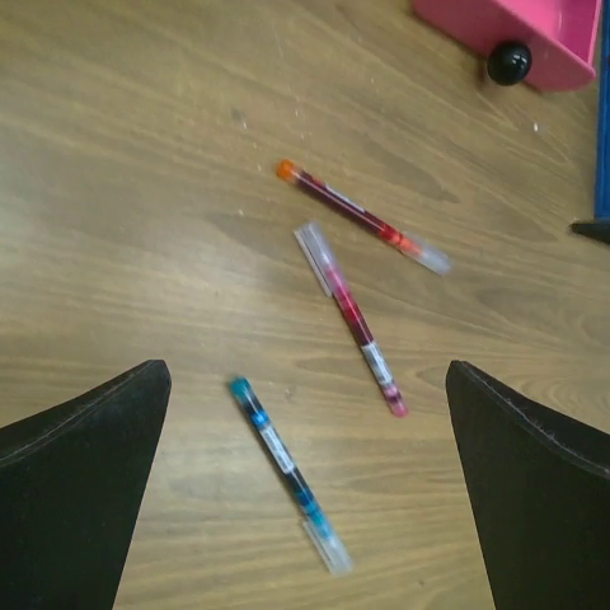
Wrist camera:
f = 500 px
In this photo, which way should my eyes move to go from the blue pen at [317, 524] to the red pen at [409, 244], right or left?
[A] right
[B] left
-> A
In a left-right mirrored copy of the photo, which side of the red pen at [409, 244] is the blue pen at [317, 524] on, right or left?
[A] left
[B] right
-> B
